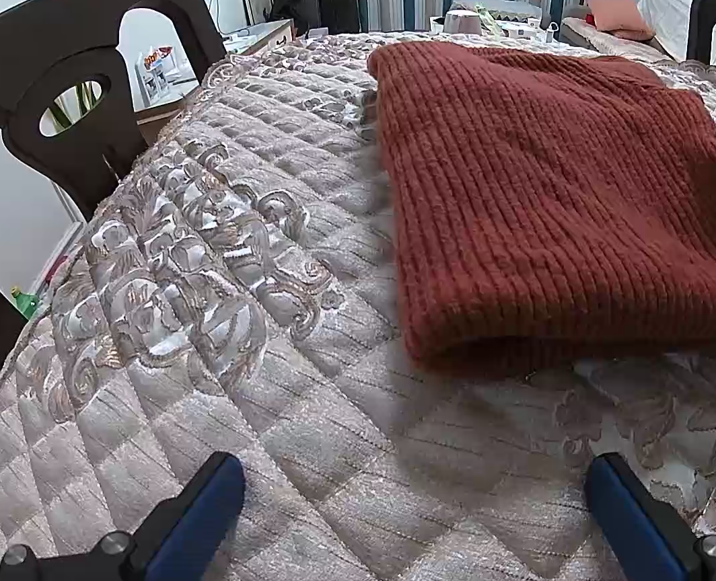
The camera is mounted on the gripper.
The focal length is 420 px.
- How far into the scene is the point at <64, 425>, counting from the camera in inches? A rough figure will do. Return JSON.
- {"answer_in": 5}
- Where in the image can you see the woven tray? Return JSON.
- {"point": null}
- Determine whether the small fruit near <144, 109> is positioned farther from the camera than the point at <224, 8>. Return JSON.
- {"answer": null}
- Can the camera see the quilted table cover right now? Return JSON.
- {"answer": true}
